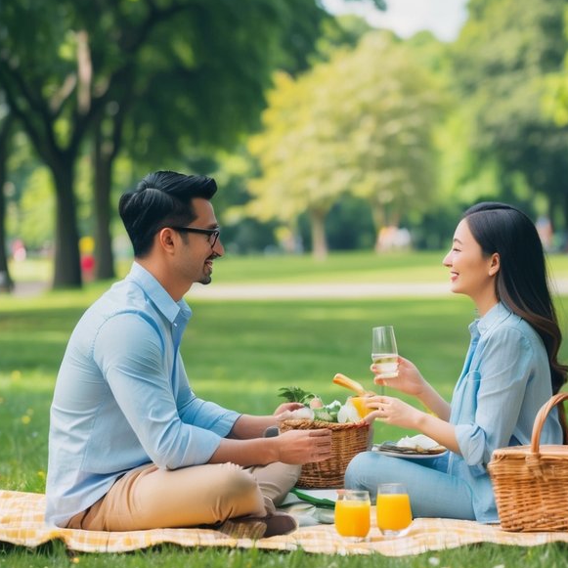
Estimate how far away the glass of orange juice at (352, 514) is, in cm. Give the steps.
Edge pixels: (352, 489), (352, 539)
Real size ≈ 20.9 cm
Apparent size = 539 − 489 = 50 px
Focal length ≈ 1430 px
Distance = focal length × real size ÷ apparent size = 1430 × 20.9 ÷ 50 = 597.7 cm
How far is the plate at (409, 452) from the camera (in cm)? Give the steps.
Edge pixels: (373, 449), (442, 455)
Real size ≈ 32.4 cm
Apparent size = √((442 − 373)² + (455 − 449)²) = 69 px
Distance = focal length × real size ÷ apparent size = 1430 × 32.4 ÷ 69 = 671.5 cm
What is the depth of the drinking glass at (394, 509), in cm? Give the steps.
Edge pixels: (393, 483), (393, 536)
Real size ≈ 22.1 cm
Apparent size = 536 − 483 = 53 px
Distance = focal length × real size ÷ apparent size = 1430 × 22.1 ÷ 53 = 596.3 cm
